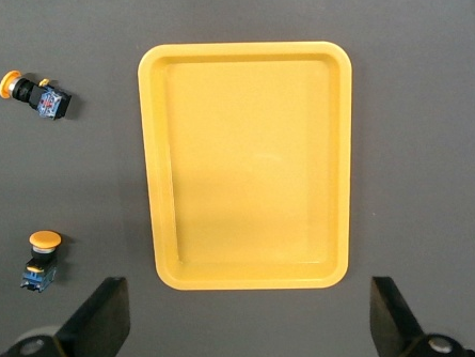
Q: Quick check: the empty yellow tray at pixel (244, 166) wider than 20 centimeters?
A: Yep.
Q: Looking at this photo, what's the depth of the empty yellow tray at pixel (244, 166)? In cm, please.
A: 56.8
